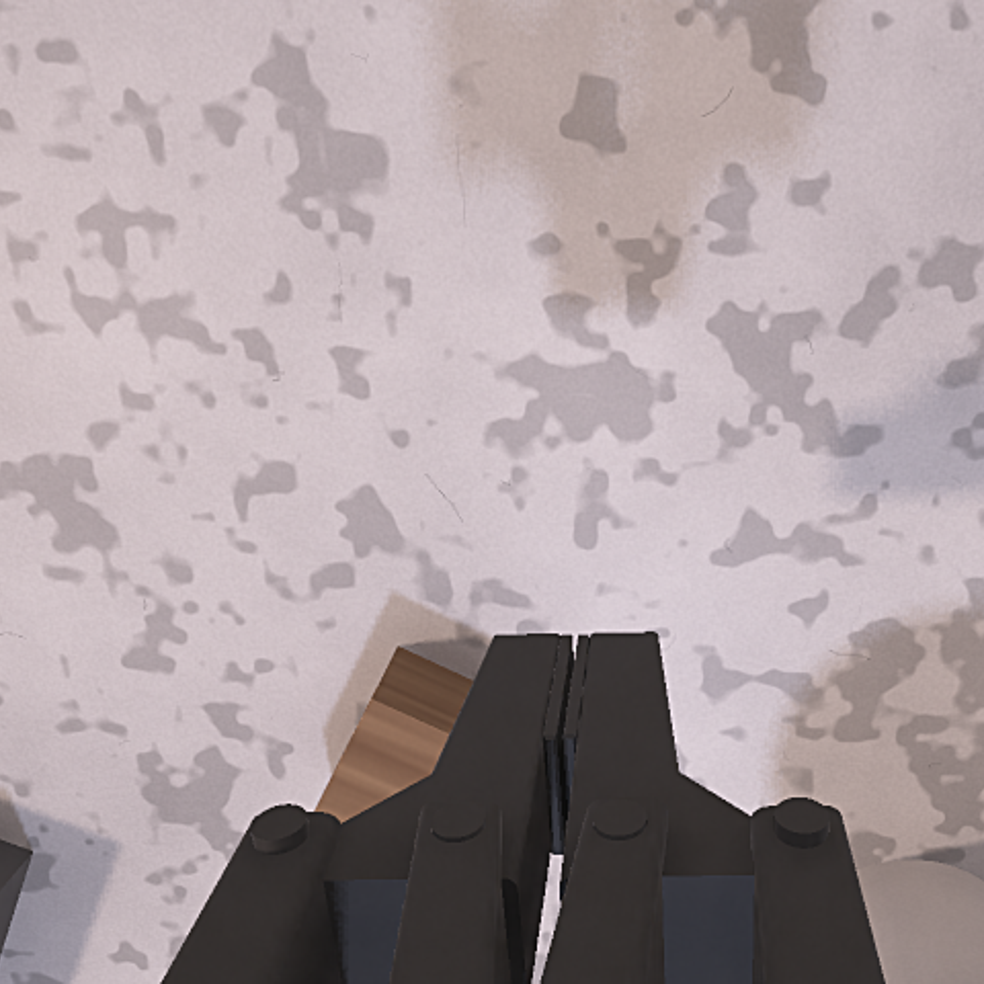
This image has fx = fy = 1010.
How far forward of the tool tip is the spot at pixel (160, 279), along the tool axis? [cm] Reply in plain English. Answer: Counting only the direction the gripper points, the spot at pixel (160, 279) is ahead of the jaw tips by 6.3 centimeters.
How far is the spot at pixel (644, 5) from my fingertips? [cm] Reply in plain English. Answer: The distance from the fingertips to the spot at pixel (644, 5) is 10.1 centimeters.
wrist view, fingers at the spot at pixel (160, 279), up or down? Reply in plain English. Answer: In my own camera frame, to point at the spot at pixel (160, 279) I have to go up.
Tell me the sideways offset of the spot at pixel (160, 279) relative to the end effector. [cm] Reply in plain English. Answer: The horizontal offset in the image from the tool tip to the spot at pixel (160, 279) is 7.3 centimeters to the left.
